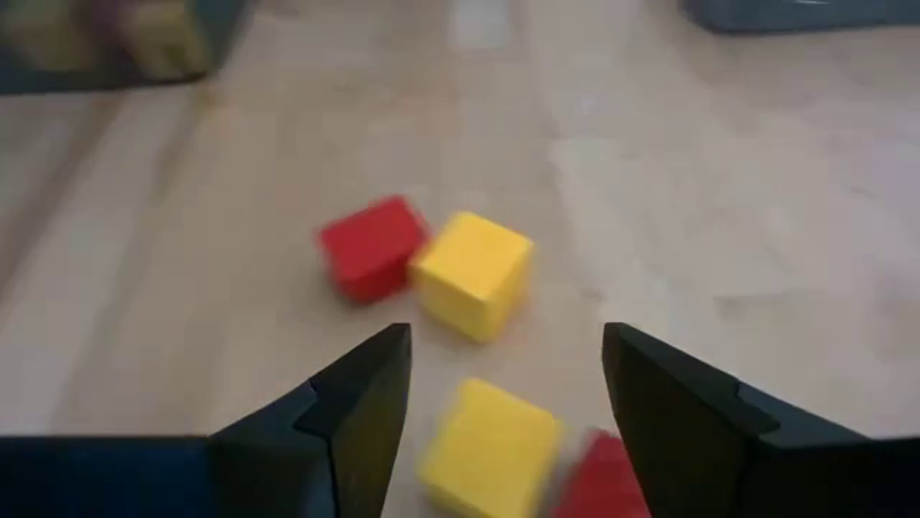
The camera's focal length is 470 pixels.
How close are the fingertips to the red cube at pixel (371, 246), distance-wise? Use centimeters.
Roughly 8.0 centimeters.
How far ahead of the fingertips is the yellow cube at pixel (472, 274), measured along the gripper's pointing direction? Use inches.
About 1.8 inches.
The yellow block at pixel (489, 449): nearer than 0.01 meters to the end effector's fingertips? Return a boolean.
False
